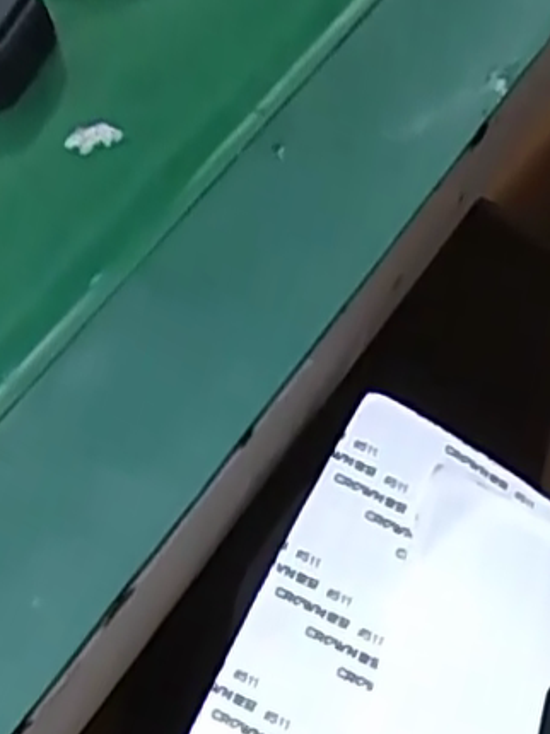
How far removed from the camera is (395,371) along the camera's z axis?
576mm

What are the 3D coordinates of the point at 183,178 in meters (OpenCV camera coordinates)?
(-0.027, -0.054, 0.299)

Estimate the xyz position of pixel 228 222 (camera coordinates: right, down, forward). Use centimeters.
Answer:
(-1.3, -4.0, 28.6)

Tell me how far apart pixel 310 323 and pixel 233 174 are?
5.3 cm

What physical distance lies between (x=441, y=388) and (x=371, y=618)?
0.321m

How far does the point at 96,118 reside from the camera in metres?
0.311

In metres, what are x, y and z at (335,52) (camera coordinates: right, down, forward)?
(0.019, -0.097, 0.328)

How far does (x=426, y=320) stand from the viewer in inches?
21.64

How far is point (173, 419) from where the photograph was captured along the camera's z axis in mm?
257

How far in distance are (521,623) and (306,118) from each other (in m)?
0.158

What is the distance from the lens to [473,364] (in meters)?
0.569

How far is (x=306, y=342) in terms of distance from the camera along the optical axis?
0.271 meters

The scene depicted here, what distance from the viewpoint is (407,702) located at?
0.864 ft

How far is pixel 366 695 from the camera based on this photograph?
0.866 ft

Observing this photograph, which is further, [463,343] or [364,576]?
[463,343]

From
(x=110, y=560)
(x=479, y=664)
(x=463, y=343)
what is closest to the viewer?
(x=110, y=560)

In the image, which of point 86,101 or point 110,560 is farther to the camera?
point 86,101

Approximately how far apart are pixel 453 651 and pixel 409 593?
20mm

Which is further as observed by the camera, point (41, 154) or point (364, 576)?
point (41, 154)

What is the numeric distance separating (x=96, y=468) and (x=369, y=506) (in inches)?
3.24

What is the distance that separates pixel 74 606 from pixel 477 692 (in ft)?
0.371

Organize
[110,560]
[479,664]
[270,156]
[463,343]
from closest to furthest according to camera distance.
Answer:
[110,560] → [479,664] → [270,156] → [463,343]

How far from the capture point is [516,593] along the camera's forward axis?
28.2 centimetres
